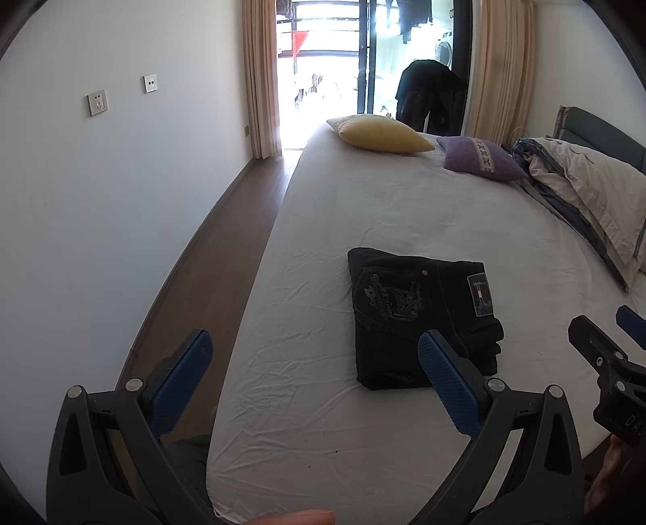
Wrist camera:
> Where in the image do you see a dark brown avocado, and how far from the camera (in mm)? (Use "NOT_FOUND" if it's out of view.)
NOT_FOUND
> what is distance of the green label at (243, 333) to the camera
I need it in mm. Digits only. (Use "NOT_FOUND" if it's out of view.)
NOT_FOUND
> Which lies at the greater depth: the white bed sheet at (363, 225) or pixel (157, 92)? (Use "NOT_FOUND" if it's out of view.)
pixel (157, 92)
> Say the depth of pixel (302, 78). I need it in mm. Digits only.
2887
